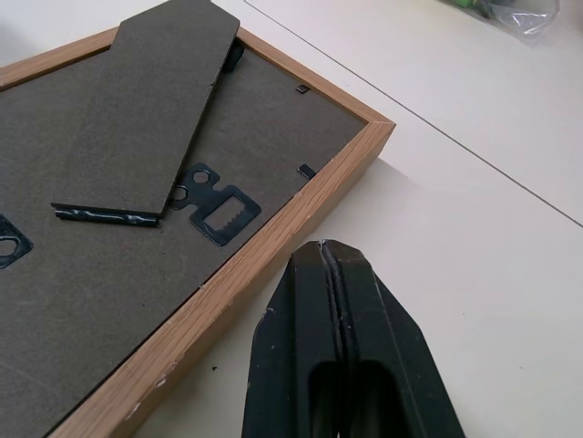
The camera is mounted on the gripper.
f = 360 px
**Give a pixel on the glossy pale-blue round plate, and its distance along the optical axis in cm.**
This photo doesn't show any glossy pale-blue round plate.

**distance from camera to the spot at pixel (536,187)?**
The depth of the spot at pixel (536,187) is 20.0 centimeters.

**What's the distance from my viewpoint to the spot at pixel (461,332)?**
Seen from the camera, the spot at pixel (461,332) lies at a depth of 14.0 centimeters.

**Is the fold-out stand seen at (145,113) farther from the camera than the spot at pixel (373,129)?**
no

